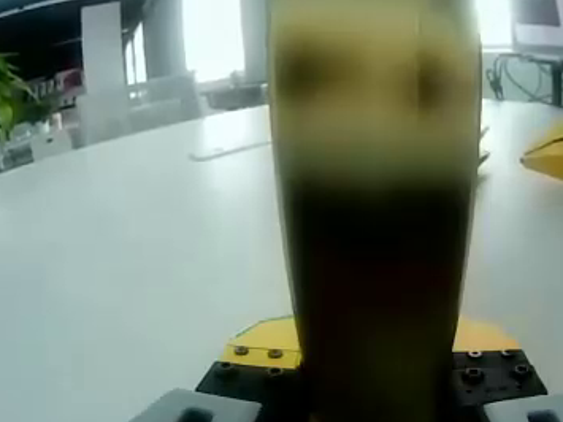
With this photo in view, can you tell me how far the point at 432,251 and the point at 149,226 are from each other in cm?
26.0

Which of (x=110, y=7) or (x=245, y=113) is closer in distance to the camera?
(x=245, y=113)

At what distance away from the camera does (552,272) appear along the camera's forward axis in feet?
0.429

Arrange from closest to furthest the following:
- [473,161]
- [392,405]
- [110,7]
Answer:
[473,161], [392,405], [110,7]

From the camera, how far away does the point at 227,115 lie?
1078 millimetres

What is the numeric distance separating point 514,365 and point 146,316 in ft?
0.535

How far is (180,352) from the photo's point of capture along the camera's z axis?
0.136 metres

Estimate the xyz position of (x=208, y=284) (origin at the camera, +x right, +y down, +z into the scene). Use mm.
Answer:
(-42, 42, 185)

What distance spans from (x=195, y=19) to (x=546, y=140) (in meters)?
4.207

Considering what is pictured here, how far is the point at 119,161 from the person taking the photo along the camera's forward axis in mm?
595

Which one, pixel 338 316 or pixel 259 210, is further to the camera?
pixel 259 210

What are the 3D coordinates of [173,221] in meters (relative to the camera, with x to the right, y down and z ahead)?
(-0.094, 0.010, 0.282)

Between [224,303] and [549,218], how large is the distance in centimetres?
21.7

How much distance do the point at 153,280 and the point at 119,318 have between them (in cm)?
3.8

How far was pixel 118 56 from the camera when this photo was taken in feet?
13.715

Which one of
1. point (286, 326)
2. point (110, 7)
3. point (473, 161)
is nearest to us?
point (473, 161)

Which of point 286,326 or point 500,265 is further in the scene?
point 500,265

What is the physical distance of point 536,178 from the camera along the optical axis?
0.804 ft

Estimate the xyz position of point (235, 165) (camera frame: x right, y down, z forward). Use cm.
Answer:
(-6.1, -5.8, 43.6)

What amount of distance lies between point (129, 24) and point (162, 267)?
5.494 metres

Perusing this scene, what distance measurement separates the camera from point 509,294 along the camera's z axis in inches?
5.03

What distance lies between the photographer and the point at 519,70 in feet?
2.260

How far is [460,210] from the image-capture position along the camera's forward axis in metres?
0.056
